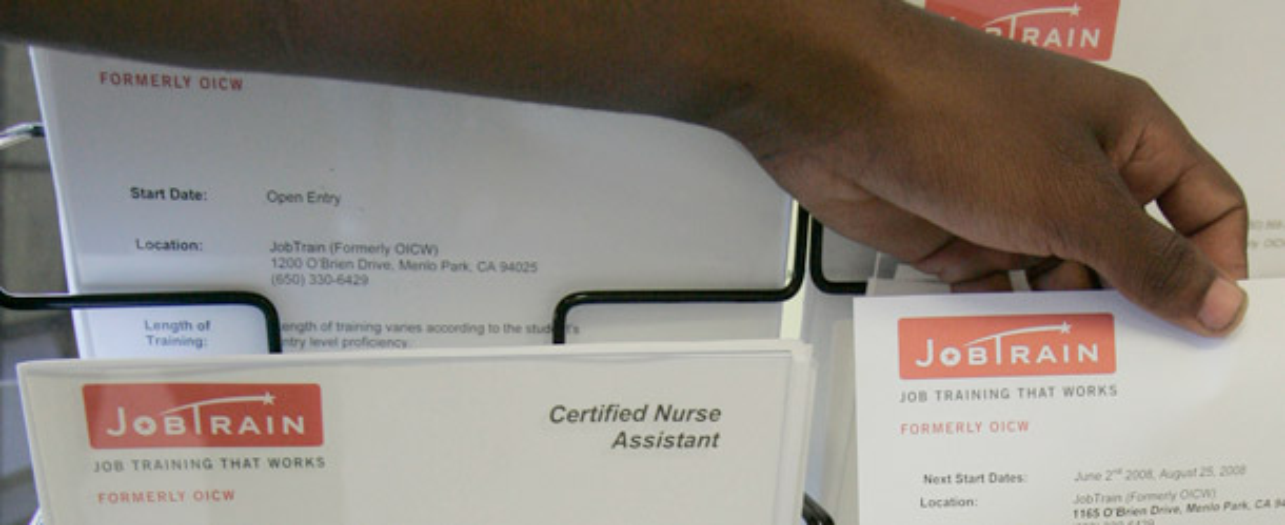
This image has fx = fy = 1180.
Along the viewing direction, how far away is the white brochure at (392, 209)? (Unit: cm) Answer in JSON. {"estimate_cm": 34.0}
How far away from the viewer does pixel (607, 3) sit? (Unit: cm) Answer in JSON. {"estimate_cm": 29.8}
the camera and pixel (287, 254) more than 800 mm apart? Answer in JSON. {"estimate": false}
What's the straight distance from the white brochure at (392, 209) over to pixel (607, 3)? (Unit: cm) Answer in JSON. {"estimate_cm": 9.1}
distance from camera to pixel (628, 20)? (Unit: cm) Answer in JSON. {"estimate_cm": 29.9}
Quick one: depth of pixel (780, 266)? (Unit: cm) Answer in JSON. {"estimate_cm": 35.5}
